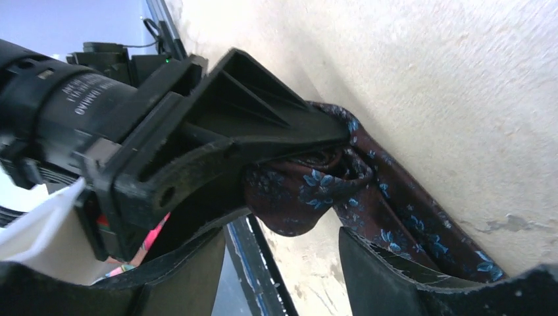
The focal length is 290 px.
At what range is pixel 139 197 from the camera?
3.41 inches

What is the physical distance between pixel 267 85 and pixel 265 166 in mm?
46

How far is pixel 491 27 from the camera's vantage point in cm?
10.1

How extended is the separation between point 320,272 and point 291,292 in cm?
7.3

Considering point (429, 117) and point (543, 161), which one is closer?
point (543, 161)

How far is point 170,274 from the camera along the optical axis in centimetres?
7.8

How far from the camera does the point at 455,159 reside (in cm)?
12.2

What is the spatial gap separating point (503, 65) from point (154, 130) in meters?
0.127

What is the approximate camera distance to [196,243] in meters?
0.111

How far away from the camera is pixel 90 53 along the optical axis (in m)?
0.393

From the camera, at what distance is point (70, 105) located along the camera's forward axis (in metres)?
0.120

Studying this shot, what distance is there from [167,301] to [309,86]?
0.522ft

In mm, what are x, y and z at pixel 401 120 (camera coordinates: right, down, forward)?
(58, -20, 140)

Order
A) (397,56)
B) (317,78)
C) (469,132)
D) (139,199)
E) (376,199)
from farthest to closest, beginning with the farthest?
(317,78) > (376,199) > (397,56) > (469,132) > (139,199)

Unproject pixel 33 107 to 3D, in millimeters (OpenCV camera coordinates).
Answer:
(-103, -22, 117)

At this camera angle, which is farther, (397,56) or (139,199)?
(397,56)

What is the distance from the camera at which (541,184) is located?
98 millimetres

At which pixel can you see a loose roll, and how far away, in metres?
(309,187), 0.142 metres
